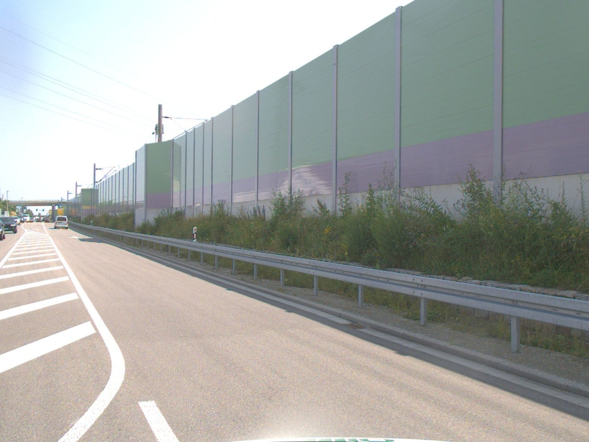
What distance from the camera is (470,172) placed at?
1083 cm

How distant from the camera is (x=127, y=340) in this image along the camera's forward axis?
7.87 metres

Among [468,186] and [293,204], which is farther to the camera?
[293,204]

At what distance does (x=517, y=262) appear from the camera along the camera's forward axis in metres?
10.1

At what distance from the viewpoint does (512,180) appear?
38.6 feet

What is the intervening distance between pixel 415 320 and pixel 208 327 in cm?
332

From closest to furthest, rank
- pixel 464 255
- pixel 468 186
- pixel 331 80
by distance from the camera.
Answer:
pixel 464 255 → pixel 468 186 → pixel 331 80

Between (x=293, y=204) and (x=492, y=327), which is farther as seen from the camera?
(x=293, y=204)

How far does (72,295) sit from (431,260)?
24.3 feet

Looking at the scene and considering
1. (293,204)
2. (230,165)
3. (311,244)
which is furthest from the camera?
(230,165)

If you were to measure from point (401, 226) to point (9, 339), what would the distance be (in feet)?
26.0

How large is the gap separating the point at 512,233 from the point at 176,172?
33617 mm

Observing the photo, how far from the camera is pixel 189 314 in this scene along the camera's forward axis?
10190 mm

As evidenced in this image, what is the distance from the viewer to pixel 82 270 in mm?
18193

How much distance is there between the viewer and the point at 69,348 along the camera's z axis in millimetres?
7342

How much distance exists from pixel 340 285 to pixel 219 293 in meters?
2.77

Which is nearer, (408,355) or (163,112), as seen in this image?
(408,355)

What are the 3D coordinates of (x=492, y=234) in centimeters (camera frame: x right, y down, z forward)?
(358, 23, 1064)

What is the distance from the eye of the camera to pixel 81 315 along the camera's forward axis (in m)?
9.73

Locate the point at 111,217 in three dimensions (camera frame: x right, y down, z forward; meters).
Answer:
(-21.80, -0.37, 71.73)

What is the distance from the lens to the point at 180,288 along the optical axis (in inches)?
558

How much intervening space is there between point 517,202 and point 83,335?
27.3 ft

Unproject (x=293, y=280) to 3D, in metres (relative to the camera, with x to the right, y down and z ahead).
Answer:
(-0.01, 1.46, 15.20)
